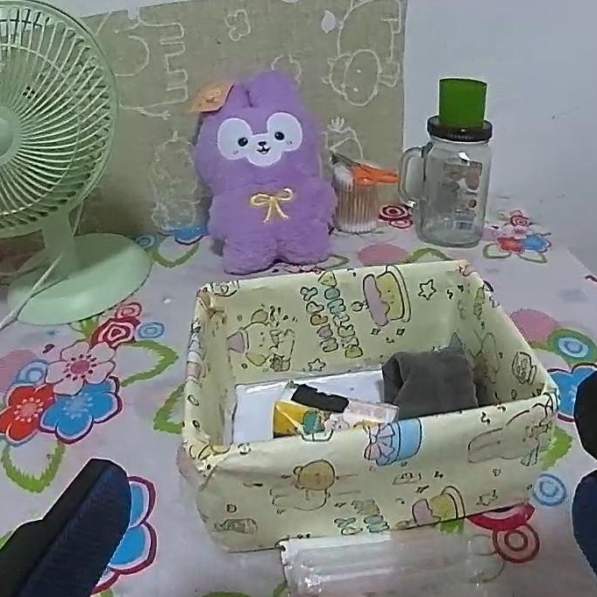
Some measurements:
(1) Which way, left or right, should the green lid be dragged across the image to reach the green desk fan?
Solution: left
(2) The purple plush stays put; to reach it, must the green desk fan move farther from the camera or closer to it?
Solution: farther
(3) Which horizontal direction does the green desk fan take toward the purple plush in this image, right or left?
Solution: right
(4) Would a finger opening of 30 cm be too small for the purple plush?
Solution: no
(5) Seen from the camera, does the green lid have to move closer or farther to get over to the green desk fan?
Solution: closer
